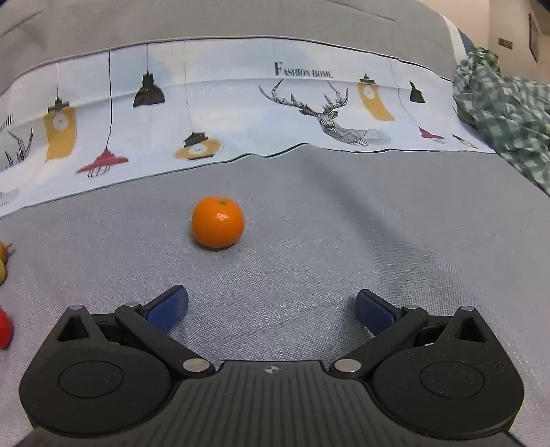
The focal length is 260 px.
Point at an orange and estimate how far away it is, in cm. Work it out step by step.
Location: (218, 218)
Edges: (191, 222), (244, 222)
Apparent size = 244 - 191 = 53 px
Physical size ~ 3.9 cm
Distance from the camera = focal length * physical size / apparent size = 260 * 3.9 / 53 = 19.1 cm
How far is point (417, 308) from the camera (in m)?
0.085
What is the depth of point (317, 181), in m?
0.253
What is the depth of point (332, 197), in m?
0.232
